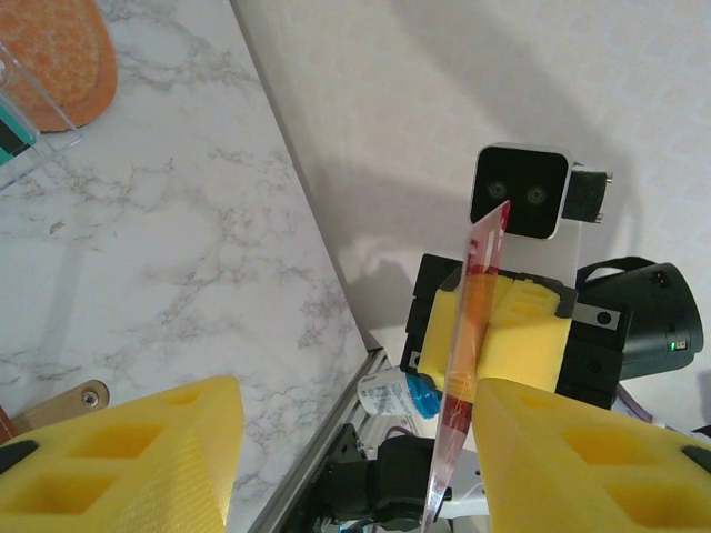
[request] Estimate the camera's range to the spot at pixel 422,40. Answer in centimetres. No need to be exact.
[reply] Approximately 63 cm
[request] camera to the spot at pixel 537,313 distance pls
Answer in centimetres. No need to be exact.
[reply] Approximately 16 cm
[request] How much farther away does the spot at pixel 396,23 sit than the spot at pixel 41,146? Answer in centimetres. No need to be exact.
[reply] Approximately 31 cm
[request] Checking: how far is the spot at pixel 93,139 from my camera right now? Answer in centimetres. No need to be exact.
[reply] Approximately 38 cm
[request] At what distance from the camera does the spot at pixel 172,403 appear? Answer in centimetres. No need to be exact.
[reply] Approximately 8 cm
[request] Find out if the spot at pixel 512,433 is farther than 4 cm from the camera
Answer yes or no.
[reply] Yes
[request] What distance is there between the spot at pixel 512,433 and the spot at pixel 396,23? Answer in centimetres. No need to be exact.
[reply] Approximately 68 cm
